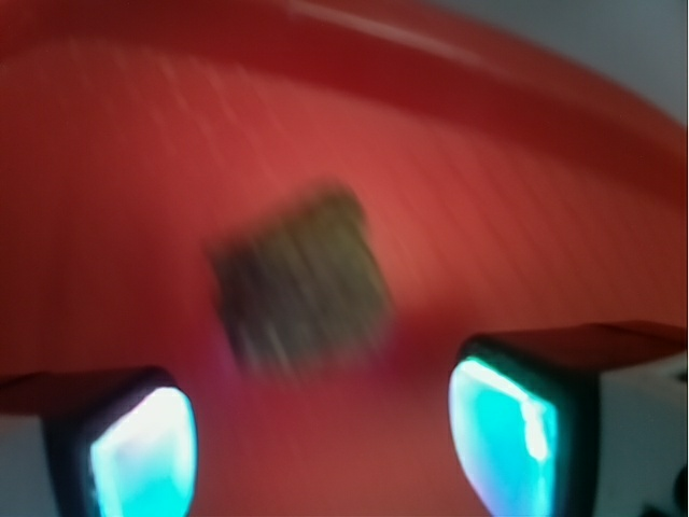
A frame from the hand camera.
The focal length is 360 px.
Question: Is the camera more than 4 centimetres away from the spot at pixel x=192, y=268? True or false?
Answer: True

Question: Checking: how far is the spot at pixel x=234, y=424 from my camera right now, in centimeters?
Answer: 8.2 centimetres

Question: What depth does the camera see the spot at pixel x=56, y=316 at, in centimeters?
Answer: 7.7 centimetres

